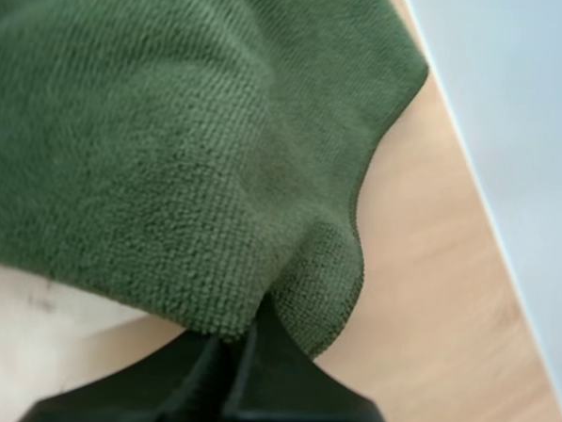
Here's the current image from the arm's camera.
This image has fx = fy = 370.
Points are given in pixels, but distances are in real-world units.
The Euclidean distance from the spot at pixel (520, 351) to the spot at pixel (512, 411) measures 34 millimeters.
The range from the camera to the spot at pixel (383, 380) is 191 millimeters.
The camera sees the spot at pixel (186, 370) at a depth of 68 millimeters.
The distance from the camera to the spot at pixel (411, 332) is 201 millimeters.
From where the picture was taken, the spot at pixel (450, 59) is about 215 millimeters away.
